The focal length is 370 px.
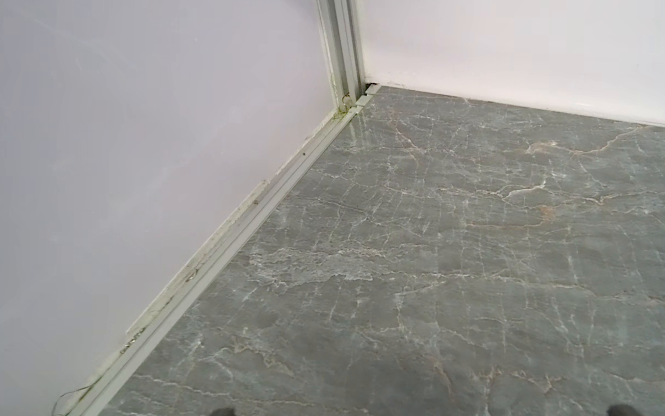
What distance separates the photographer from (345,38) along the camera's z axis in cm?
46.2

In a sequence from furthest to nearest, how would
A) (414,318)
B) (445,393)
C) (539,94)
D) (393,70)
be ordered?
(393,70)
(539,94)
(414,318)
(445,393)

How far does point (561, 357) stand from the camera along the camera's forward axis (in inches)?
7.63

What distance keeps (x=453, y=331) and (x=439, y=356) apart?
0.018 m

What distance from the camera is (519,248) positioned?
0.834 feet

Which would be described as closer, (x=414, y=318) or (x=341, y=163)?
(x=414, y=318)

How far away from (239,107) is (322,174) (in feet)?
0.323

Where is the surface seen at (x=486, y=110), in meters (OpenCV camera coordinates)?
(0.172, -0.101, 0.390)

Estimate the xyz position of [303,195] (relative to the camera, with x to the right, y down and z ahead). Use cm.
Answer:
(-2.2, -1.0, 34.8)

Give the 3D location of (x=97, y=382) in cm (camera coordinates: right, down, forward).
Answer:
(-16.1, 11.7, 30.6)

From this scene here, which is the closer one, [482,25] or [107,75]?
[107,75]

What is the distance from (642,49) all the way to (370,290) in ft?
1.166

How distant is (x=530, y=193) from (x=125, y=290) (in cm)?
32.9

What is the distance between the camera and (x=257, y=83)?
39.5cm

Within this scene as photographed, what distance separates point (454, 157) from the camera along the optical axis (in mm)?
344

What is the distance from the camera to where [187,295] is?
29.2 centimetres

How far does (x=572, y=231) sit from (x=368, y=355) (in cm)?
17.7

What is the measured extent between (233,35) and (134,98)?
10.5 centimetres

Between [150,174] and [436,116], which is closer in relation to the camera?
[150,174]

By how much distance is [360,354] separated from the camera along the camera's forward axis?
228 mm

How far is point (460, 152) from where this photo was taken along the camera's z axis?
34.8cm

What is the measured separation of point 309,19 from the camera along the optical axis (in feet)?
1.418

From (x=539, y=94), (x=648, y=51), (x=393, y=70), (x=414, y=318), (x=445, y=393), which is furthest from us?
(x=393, y=70)
